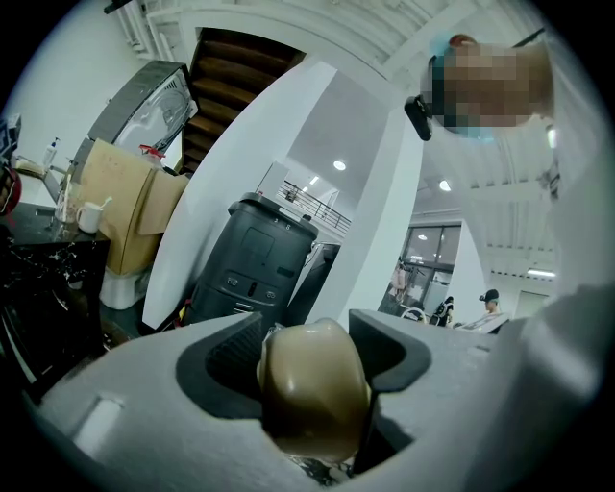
What's the camera depth reading for pixel (306, 156)? Answer in a sentence.
I'd say 5.01 m.
Camera distance of pixel (264, 185)? Tell me briefly.
1.85 m.
Of pixel (234, 228) and pixel (289, 185), is the latter farther from the camera? Write 1 for yes and 0 for no.
1
